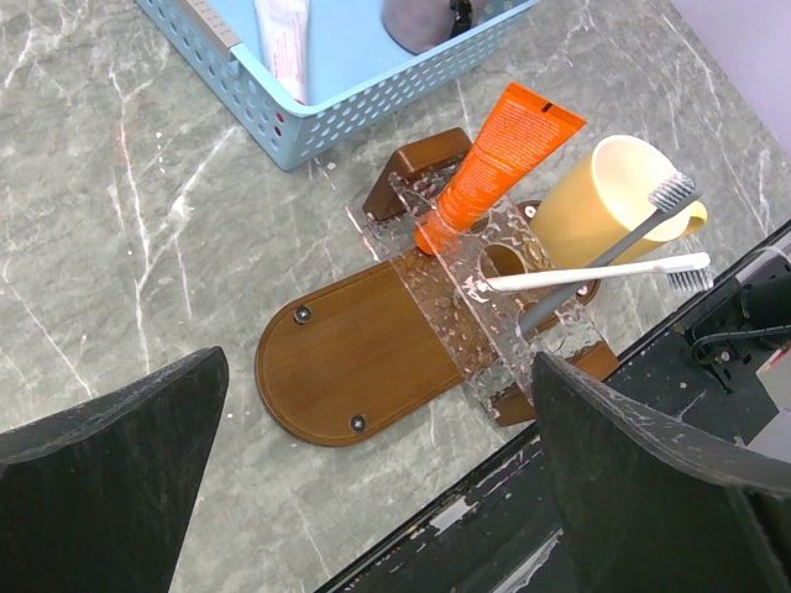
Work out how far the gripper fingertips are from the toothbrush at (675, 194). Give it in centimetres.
18.4 centimetres.
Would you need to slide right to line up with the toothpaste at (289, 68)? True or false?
False.
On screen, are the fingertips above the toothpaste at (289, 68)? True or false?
False.
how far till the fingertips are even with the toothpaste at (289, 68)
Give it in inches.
12.4 inches.
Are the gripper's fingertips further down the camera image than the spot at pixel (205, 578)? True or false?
False.
